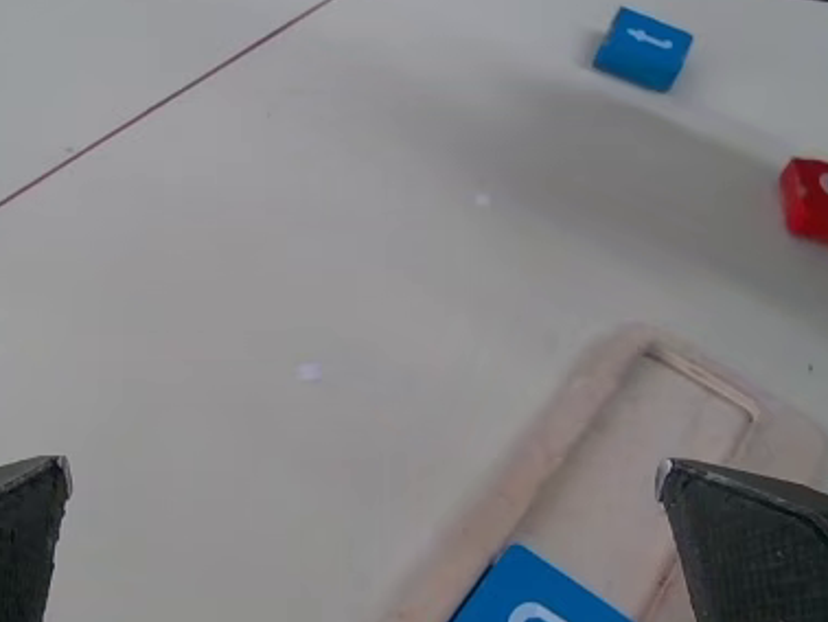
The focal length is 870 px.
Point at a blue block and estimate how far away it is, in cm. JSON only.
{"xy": [645, 44], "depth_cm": 31.4}
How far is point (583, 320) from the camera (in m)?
0.242
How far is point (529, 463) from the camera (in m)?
0.206
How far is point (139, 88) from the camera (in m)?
0.278
